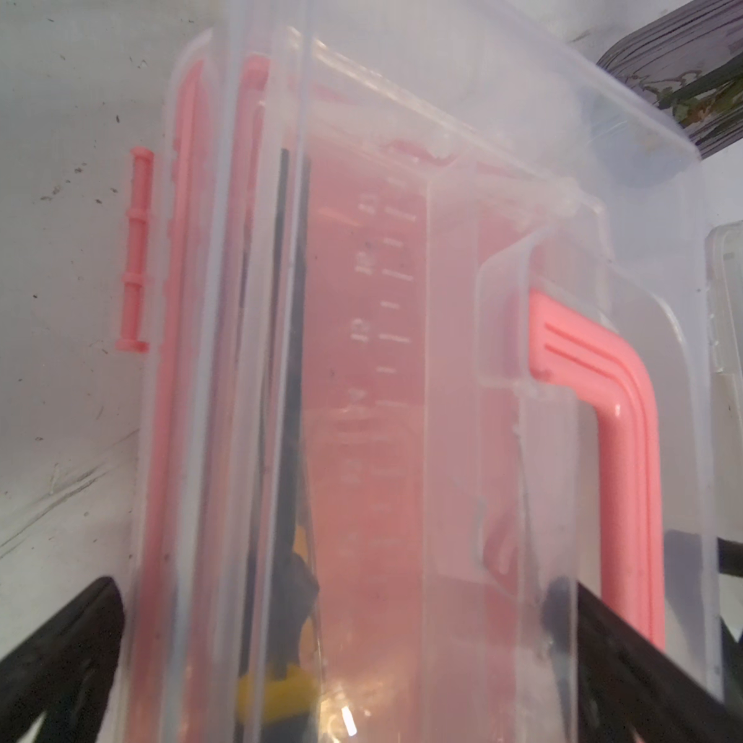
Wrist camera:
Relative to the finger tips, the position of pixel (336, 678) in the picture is lower.
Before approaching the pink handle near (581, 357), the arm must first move 5.4cm right and 4.7cm up.
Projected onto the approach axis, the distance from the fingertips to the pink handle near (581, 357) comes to 2.2cm.
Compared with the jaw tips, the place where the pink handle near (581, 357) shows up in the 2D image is higher.
